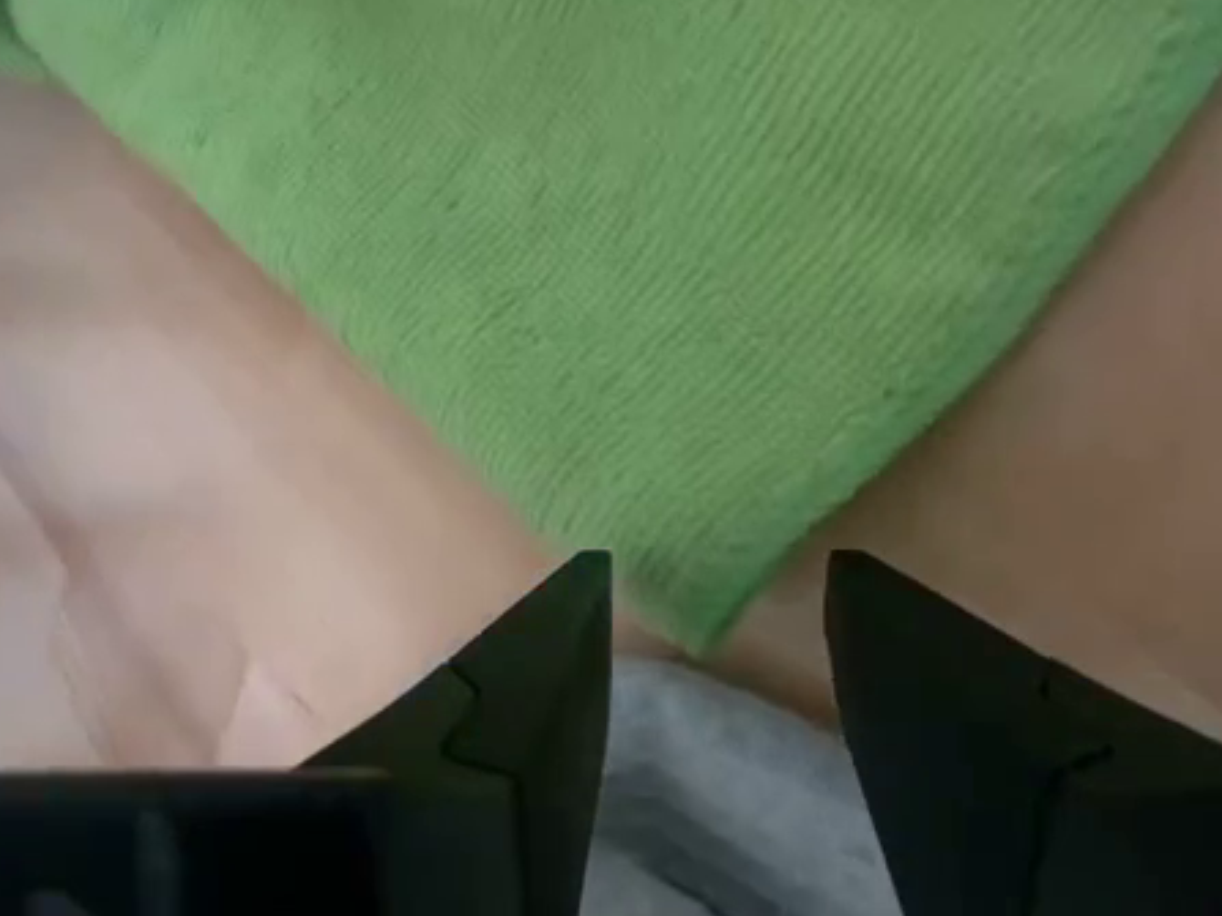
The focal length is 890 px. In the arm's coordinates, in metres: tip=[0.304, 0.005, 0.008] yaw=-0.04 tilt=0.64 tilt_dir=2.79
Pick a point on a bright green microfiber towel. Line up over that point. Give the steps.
Bright green microfiber towel: at (676, 184)
Where the gripper would land: (770, 560)
Error right in the picture ≈ -0.016 m
Error up in the picture ≈ 0.049 m
Picture right, in the arm's axes = (cos(yaw), sin(yaw)) = (cos(-0.04), sin(-0.04)) = (0.999, -0.040)
Picture up, in the arm's axes = (-sin(yaw), cos(yaw)) = (0.040, 0.999)
Move = error right * picture right + error up * picture up = -0.016 * (0.999, -0.040) + 0.049 * (0.040, 0.999) = (-0.014, 0.050) m
Goal = tip + move = (0.304, 0.005) + (-0.014, 0.050) = (0.290, 0.055) m
Distance to move = sqrt((-0.014)^2 + 0.050^2) = 0.052 m
Lined up before moving (within 0.02 m)? 0.052 >= 0.02, so no
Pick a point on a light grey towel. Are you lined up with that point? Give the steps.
Light grey towel: at (731, 818)
Where the gripper would land: (770, 560)
Error right in the picture ≈ -0.003 m
Error up in the picture ≈ -0.037 m
Picture right, in the arm's axes = (cos(yaw), sin(yaw)) = (cos(-0.04), sin(-0.04)) = (0.999, -0.040)
Picture up, in the arm's axes = (-sin(yaw), cos(yaw)) = (0.040, 0.999)
Move = error right * picture right + error up * picture up = -0.003 * (0.999, -0.040) + (-0.037) * (0.040, 0.999) = (-0.004, -0.037) m
Goal = tip + move = (0.304, 0.005) + (-0.004, -0.037) = (0.300, -0.032) m
Distance to move = sqrt((-0.004)^2 + (-0.037)^2) = 0.037 m
Lined up (within 0.02 m)? 0.037 >= 0.02, so no
